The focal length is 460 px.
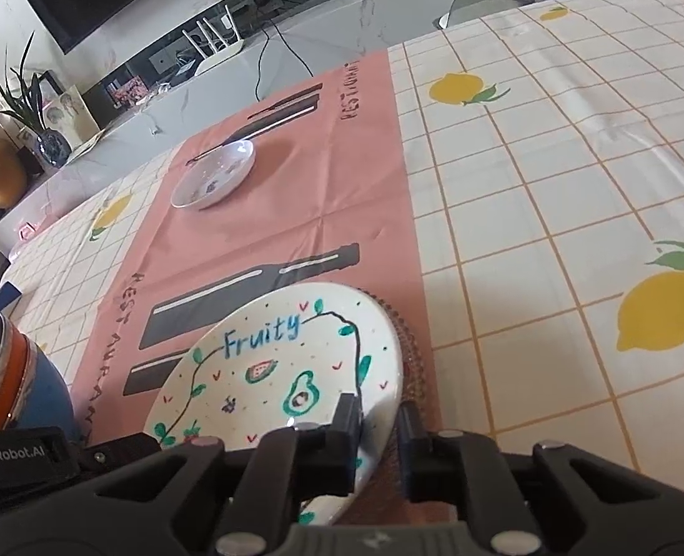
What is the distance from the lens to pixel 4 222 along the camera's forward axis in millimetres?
1893

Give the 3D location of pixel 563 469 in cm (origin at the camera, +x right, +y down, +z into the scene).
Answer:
(3.9, 3.4, 7.1)

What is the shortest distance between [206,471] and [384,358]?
90mm

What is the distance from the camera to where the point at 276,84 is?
1.478 metres

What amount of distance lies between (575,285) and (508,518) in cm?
15.9

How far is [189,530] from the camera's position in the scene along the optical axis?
0.063 meters

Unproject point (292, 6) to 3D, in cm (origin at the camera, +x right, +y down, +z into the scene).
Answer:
(-19.8, -98.8, 149.7)

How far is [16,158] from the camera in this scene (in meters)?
1.860

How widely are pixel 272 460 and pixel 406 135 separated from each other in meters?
0.305

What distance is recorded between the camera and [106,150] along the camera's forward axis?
1651 millimetres

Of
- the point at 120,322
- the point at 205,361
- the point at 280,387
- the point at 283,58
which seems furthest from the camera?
the point at 283,58

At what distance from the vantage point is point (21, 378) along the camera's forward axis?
8.83 inches

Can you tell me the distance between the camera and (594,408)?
0.152 meters

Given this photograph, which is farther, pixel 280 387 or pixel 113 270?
pixel 113 270

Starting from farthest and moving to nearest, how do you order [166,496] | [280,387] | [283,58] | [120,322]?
[283,58]
[120,322]
[280,387]
[166,496]

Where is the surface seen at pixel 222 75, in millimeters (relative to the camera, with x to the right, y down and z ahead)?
(-415, -686, 1451)

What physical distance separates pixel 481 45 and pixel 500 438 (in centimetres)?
39.2

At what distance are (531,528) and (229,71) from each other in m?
1.620

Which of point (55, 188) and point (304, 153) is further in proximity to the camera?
point (55, 188)

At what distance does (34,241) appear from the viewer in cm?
70.1

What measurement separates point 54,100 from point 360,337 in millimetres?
2129

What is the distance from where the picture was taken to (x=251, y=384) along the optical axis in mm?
196

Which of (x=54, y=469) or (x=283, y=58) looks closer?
(x=54, y=469)
